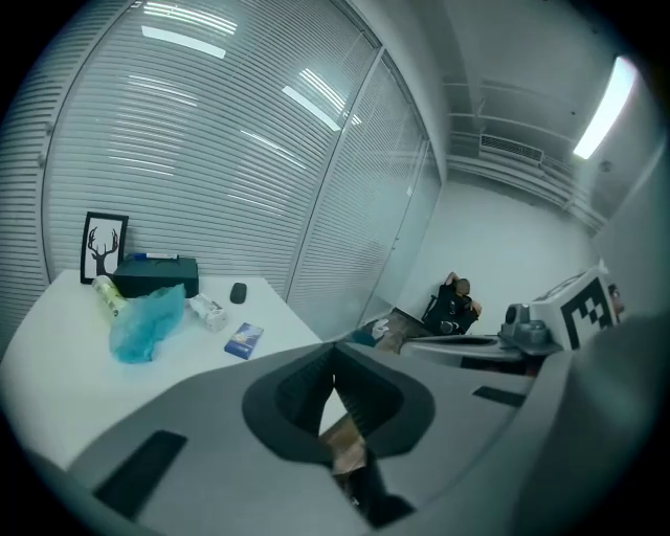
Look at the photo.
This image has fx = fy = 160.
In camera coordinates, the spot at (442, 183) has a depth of two hundred six centimetres.
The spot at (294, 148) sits fifty-five centimetres from the camera.
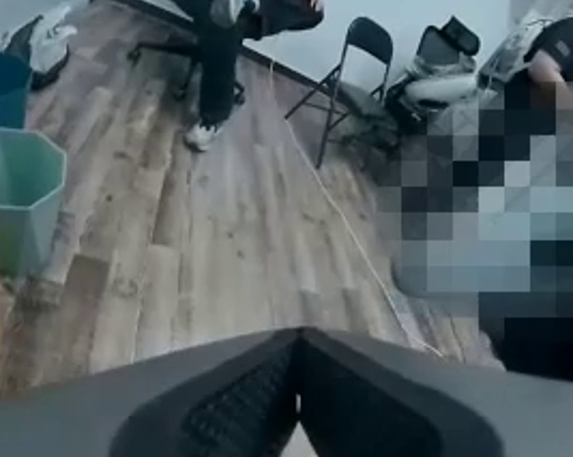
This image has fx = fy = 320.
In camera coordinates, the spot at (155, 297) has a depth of eighty-five centimetres.
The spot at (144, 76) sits one hundred forty-three centimetres from the camera.
